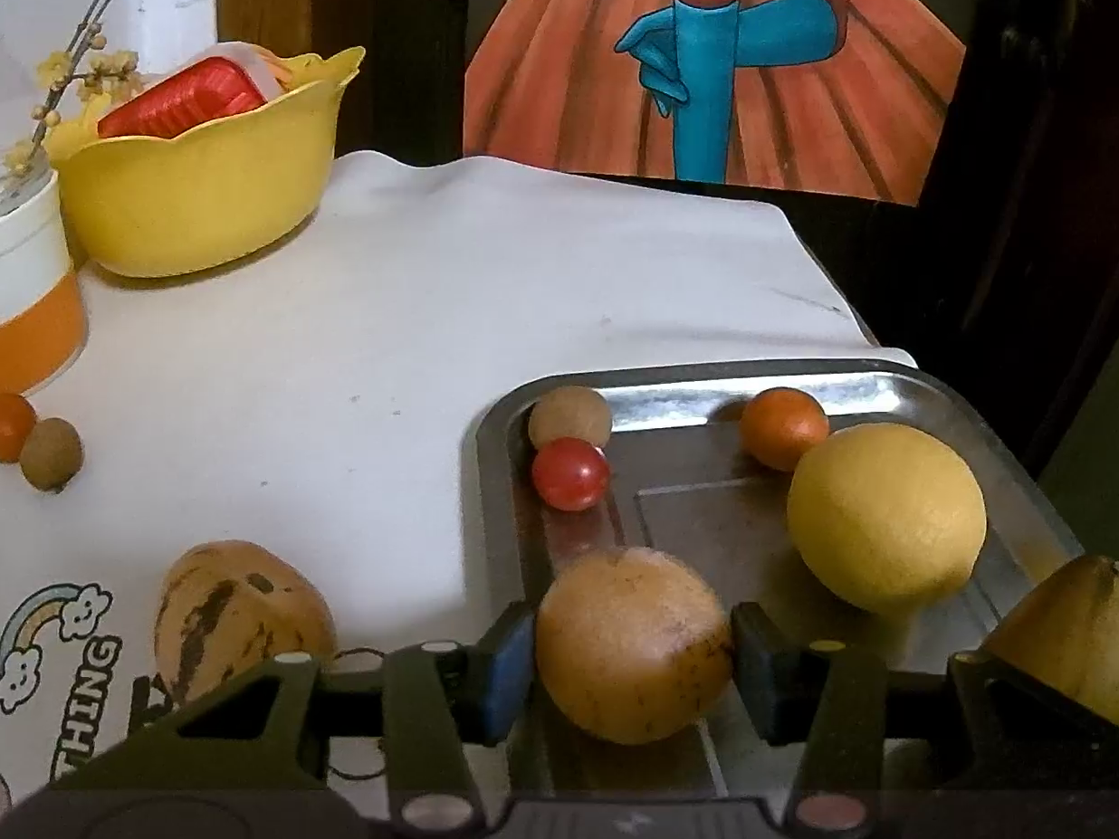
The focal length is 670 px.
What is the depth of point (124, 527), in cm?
19.0
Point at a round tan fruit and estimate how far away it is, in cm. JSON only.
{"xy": [636, 646], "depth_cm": 13.3}
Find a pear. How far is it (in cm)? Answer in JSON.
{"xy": [1073, 634], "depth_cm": 12.4}
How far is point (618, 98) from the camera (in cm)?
66.6
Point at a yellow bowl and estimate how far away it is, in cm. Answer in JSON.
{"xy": [208, 196], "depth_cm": 26.9}
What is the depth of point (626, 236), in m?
0.400
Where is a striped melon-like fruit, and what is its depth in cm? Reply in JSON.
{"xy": [233, 605], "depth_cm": 12.9}
